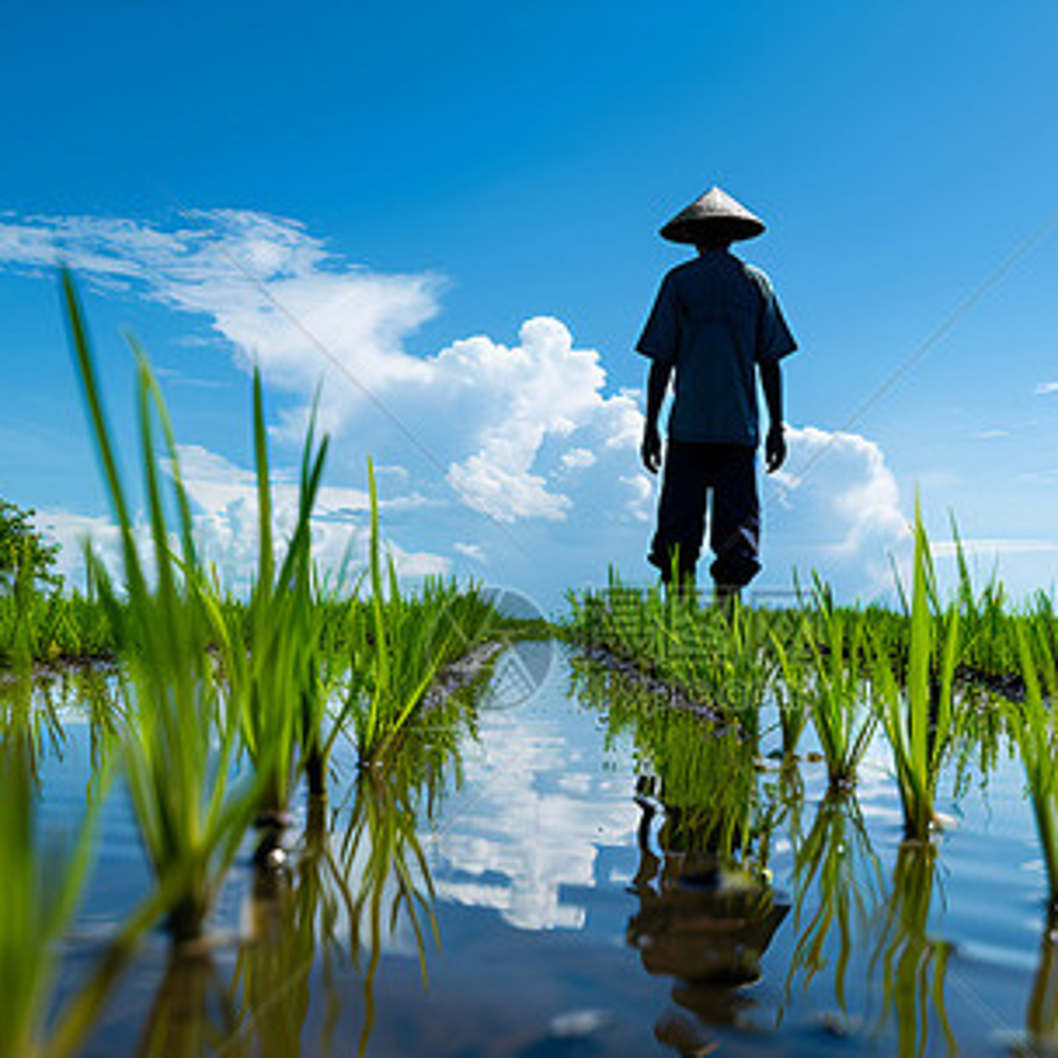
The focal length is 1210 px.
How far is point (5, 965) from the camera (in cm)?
110.2
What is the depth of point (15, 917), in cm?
110.3
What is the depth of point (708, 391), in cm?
493.6
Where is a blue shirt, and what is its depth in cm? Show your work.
Pixel: (715, 346)
Edge pixels: (715, 440), (718, 248)
Apparent size = sqrt((718 - 715)**2 + (440 - 248)**2) = 192 px
Actual size ~ 77.9 cm
Depth = focal length * actual size / apparent size = 1210 * 77.9 / 192 = 490.9 cm
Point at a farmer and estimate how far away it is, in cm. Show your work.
Pixel: (715, 398)
Edge pixels: (718, 189), (722, 603)
Apparent size = sqrt((722 - 718)**2 + (603 - 189)**2) = 414 px
Actual size ~ 169.8 cm
Depth = focal length * actual size / apparent size = 1210 * 169.8 / 414 = 496.3 cm
